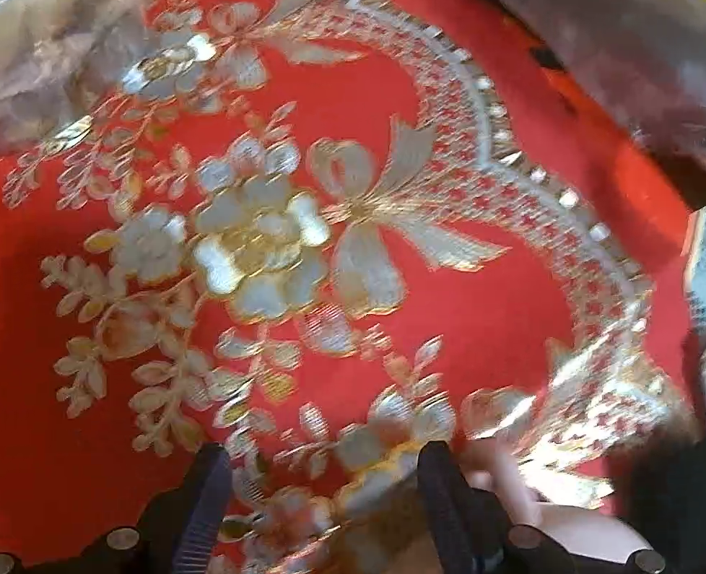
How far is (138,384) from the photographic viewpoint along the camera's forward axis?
0.425ft

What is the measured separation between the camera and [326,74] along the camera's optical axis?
179mm

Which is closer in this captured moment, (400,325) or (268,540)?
(268,540)

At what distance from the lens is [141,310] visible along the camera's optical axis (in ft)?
0.450

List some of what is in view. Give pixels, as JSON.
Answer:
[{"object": "crumpled clear plastic bag", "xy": [634, 30]}]

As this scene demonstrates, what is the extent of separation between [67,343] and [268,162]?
97mm

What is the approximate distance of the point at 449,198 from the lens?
16.6 centimetres

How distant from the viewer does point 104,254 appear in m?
0.141

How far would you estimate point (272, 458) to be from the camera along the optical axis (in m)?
0.129

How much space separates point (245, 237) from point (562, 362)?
0.394 ft

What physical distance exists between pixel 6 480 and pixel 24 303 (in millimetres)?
65

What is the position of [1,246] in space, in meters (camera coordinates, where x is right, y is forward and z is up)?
(-0.138, 0.137, 0.021)

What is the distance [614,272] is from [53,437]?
221mm

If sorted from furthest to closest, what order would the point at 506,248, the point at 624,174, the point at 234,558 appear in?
the point at 624,174
the point at 506,248
the point at 234,558

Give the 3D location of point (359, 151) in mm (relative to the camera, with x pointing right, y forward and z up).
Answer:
(3, 167, 52)

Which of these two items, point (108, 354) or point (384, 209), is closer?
point (108, 354)

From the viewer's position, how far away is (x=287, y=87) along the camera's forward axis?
17.4 cm

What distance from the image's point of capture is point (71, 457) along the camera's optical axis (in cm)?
11.8
